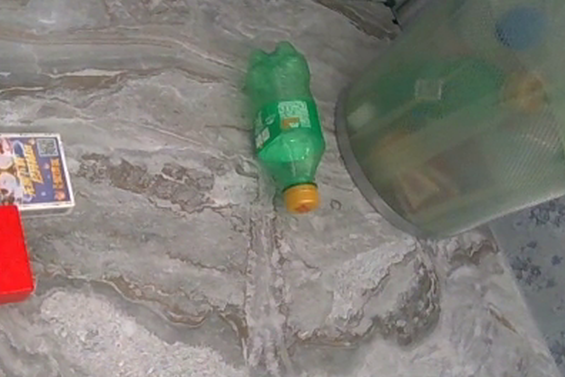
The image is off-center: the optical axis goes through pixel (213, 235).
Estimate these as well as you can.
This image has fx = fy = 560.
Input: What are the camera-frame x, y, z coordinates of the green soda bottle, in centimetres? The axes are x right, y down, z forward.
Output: (6.2, -10.9, 49.4)
